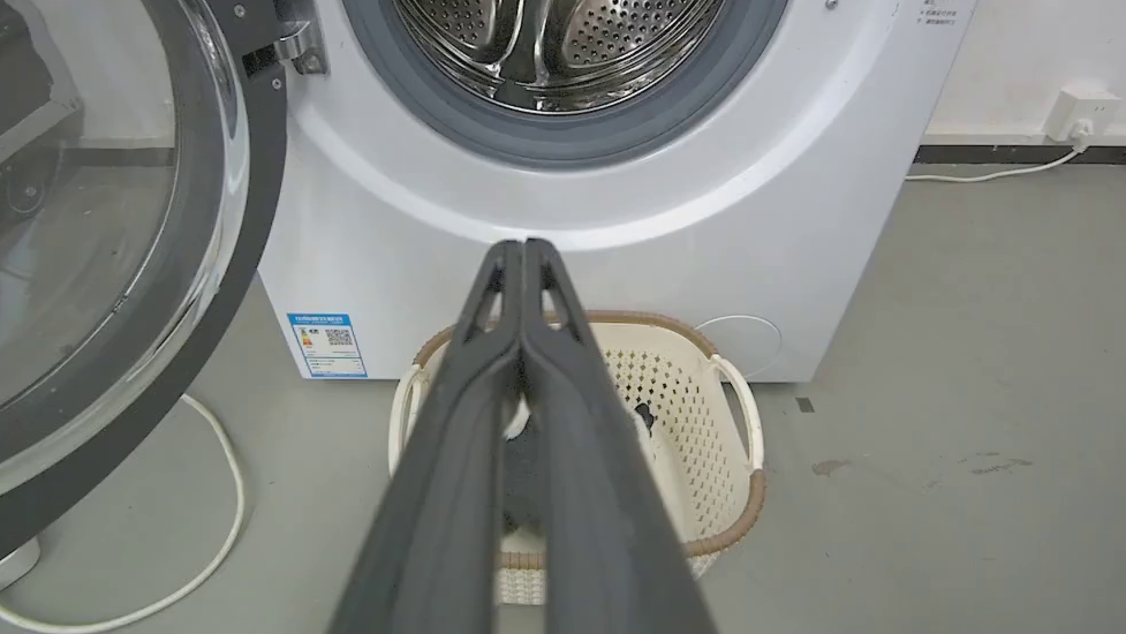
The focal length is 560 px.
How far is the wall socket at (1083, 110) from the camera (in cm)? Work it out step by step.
Actual size ≈ 10.1 cm
Edge pixels: (1068, 141), (1095, 87)
Size in the image = √((1095 - 1068)² + (141 - 87)²) = 60 px
Depth = focal length × actual size / size in the image = 560 × 10.1 / 60 = 94.3 cm
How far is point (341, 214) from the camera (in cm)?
51.4
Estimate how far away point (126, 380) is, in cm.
28.5
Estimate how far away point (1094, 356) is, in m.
0.73
